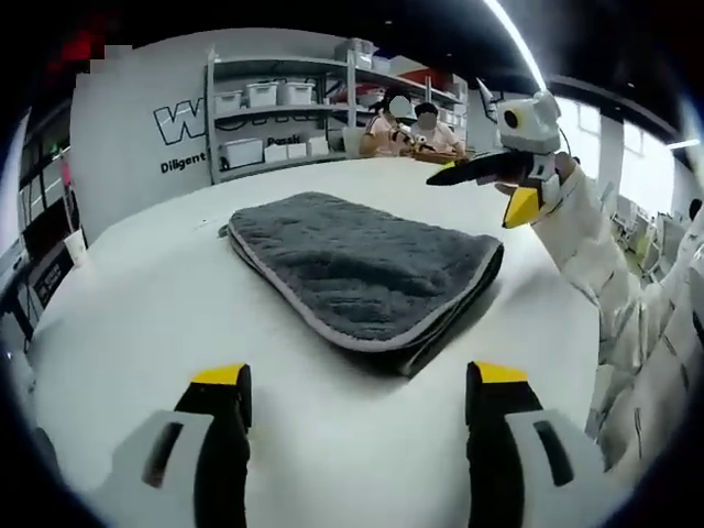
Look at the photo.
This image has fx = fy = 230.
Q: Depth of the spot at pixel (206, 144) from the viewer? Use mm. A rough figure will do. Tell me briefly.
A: Roughly 1899 millimetres.
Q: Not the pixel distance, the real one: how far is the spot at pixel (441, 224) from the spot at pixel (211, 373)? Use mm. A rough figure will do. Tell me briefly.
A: approx 349 millimetres
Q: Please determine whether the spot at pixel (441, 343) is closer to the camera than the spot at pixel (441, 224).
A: yep
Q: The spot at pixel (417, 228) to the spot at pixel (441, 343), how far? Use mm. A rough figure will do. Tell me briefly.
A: Roughly 147 millimetres in a straight line.
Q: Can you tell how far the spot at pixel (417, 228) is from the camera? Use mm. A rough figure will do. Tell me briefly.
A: 260 millimetres from the camera.
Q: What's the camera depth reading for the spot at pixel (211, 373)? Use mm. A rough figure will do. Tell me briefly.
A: 88 millimetres.
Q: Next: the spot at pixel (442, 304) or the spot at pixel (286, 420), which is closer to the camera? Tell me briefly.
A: The nearer one is the spot at pixel (286, 420).
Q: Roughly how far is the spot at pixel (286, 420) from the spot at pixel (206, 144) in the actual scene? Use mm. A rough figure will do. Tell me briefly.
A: 2779 millimetres
